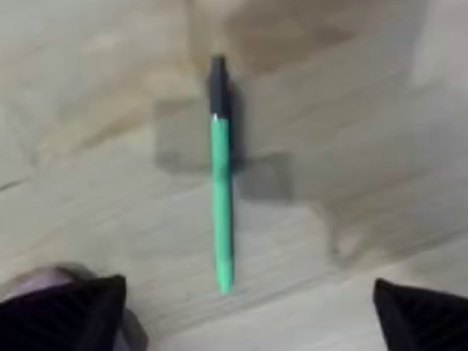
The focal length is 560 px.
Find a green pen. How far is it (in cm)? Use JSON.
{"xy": [220, 101], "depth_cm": 31.7}
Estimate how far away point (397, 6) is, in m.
0.30
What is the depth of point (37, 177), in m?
0.35
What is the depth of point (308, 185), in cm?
33.6
